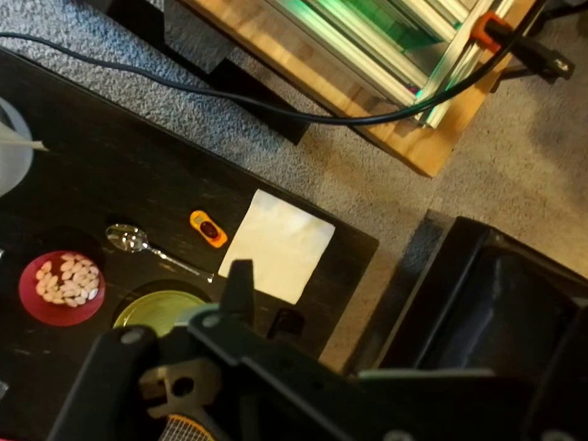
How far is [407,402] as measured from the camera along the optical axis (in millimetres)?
89

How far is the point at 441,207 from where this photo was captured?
4.466ft

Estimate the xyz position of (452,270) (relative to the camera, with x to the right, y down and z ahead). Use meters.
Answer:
(0.410, 0.129, 1.163)

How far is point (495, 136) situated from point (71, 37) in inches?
46.16

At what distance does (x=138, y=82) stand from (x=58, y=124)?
0.465 m

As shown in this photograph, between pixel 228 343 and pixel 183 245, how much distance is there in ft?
2.244

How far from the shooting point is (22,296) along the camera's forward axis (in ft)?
2.320

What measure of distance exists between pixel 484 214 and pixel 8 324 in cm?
126.9

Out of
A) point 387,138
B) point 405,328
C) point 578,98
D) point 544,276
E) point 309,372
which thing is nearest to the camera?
point 309,372

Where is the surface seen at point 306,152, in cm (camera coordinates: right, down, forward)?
(3.5, -18.8, 124.0)

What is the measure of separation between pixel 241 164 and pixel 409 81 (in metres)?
0.775

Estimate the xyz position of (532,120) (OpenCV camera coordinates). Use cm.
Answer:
(72.6, -30.5, 137.6)

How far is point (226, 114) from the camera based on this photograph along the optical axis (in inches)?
46.18

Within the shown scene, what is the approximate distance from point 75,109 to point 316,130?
0.676 m

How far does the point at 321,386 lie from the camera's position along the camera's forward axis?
3.35 inches

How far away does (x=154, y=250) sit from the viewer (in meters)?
0.755

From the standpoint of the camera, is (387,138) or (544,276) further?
(544,276)

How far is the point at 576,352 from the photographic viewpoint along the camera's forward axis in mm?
95

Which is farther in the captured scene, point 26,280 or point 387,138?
point 26,280

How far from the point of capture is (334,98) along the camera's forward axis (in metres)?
0.515

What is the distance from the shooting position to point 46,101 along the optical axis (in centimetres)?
67.3

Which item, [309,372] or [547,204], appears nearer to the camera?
[309,372]

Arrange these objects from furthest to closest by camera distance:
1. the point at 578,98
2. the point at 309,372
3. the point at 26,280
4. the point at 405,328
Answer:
1. the point at 578,98
2. the point at 405,328
3. the point at 26,280
4. the point at 309,372
